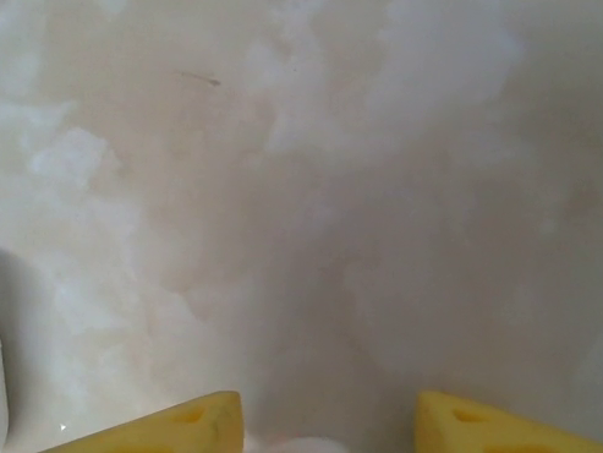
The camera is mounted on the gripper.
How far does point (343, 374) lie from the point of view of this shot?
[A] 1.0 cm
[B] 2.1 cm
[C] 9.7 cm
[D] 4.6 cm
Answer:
[C]
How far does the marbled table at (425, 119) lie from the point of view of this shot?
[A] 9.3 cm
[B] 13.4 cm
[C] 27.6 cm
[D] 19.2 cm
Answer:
[A]
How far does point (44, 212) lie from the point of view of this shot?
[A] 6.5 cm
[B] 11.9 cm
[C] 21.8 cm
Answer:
[B]
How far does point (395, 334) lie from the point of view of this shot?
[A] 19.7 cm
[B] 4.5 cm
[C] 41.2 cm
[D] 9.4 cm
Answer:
[D]
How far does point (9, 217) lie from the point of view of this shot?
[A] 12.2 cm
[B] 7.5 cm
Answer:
[A]
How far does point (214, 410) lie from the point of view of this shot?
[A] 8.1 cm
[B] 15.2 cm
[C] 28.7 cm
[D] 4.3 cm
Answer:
[A]
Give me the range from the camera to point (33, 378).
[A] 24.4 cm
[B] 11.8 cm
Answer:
[B]
